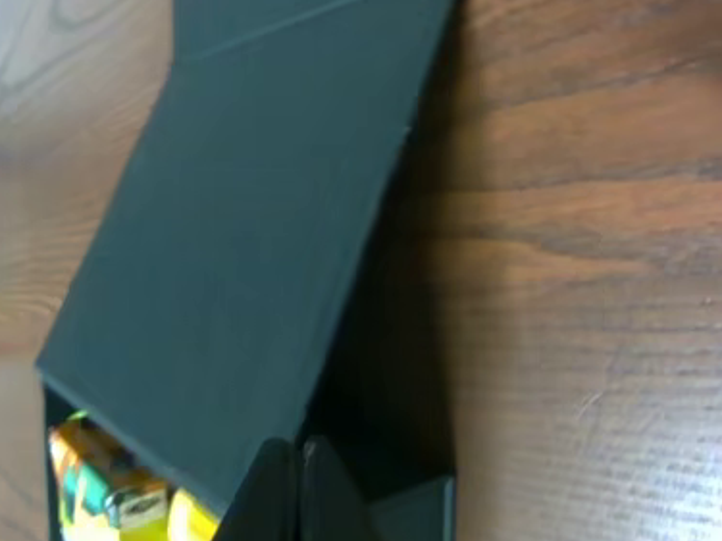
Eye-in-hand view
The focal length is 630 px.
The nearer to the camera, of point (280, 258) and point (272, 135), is point (280, 258).
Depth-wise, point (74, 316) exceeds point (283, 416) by 4.8 inches.
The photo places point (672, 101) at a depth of 6.3 inches.
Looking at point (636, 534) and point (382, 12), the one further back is point (382, 12).
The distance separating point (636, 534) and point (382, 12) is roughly 7.1 inches.
